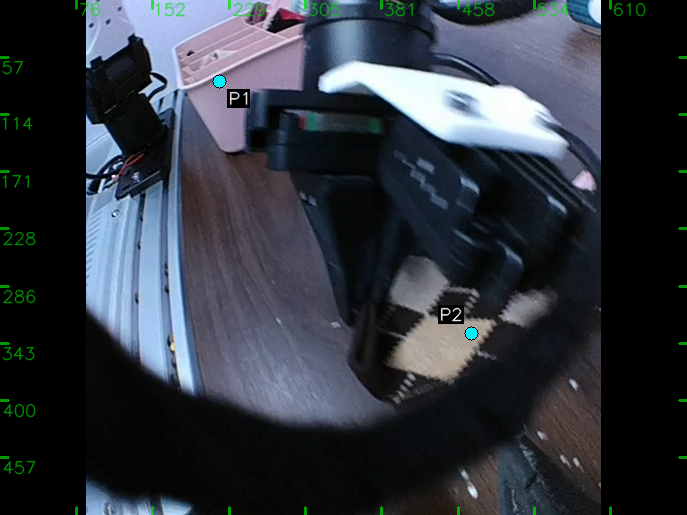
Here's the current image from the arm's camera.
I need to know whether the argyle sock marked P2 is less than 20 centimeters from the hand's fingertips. yep
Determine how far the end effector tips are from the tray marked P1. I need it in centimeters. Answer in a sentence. The tray marked P1 is 29.0 centimeters away.
